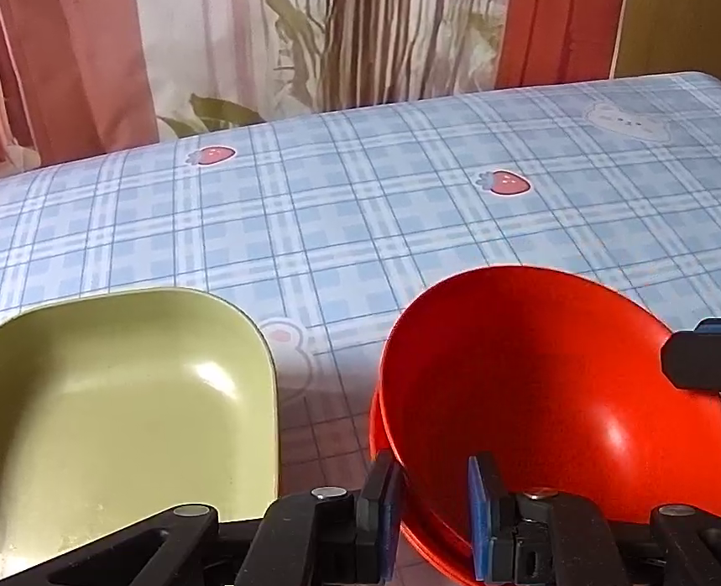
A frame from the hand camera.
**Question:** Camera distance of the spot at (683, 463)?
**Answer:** about 7.2 inches

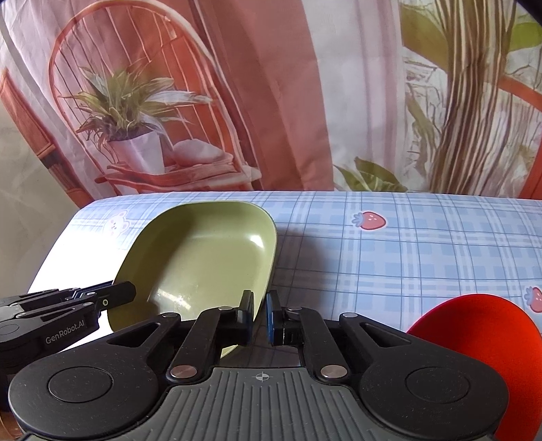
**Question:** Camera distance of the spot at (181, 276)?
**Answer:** about 8.1 inches

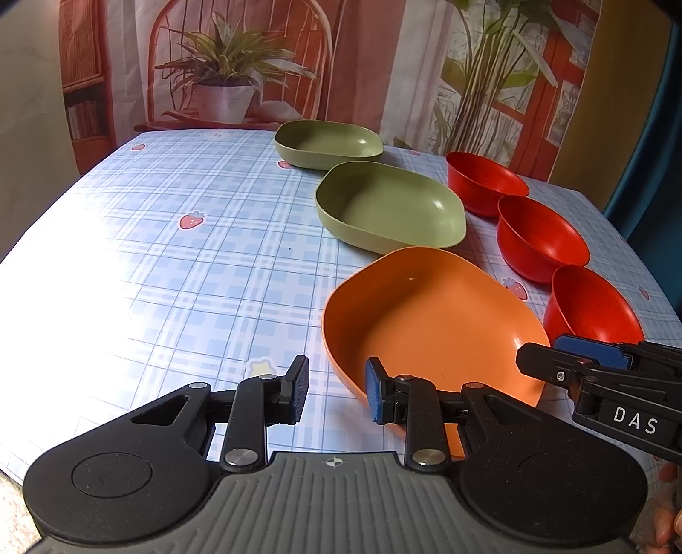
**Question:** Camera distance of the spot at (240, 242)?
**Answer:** about 10.2 inches

